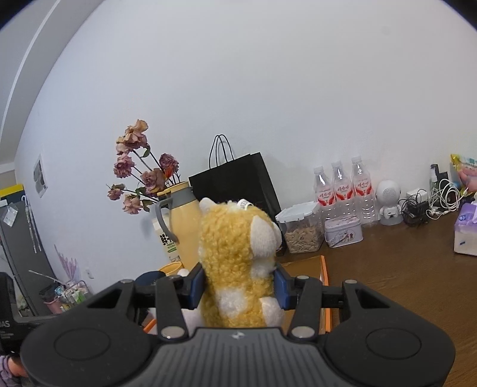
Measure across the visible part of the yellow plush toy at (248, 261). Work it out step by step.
Real size ≈ 4.1 cm
Edge pixels: (201, 263), (274, 261)
Size in the image = √((274 - 201)² + (263 - 261)²) = 73 px
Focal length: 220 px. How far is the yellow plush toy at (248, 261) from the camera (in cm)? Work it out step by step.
Depth = focal length · real size / size in the image = 220 · 4.1 / 73 = 12.4 cm
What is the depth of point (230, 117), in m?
0.725
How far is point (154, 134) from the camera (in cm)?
85.9
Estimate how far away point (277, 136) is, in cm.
69.1
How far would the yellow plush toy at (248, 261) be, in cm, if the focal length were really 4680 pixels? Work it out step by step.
Depth = focal length · real size / size in the image = 4680 · 4.1 / 73 = 262.8 cm
